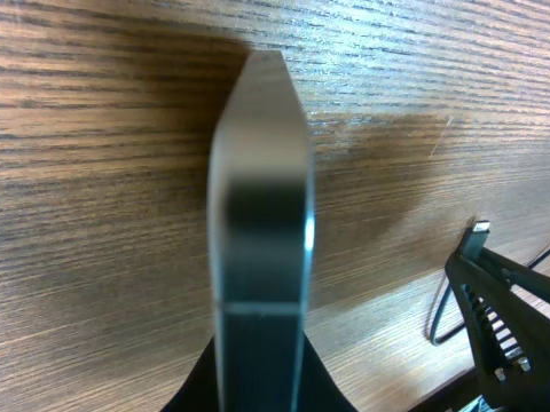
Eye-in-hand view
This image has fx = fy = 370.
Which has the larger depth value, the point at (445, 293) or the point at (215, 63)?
the point at (445, 293)
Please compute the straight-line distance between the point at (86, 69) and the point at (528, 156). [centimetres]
21.7 cm
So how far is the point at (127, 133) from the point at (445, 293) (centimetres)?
24.1 cm
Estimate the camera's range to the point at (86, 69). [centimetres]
6.8 cm
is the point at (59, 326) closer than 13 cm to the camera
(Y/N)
Y
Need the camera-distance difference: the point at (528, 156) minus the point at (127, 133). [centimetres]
12.3 cm
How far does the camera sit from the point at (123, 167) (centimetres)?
8.3 cm
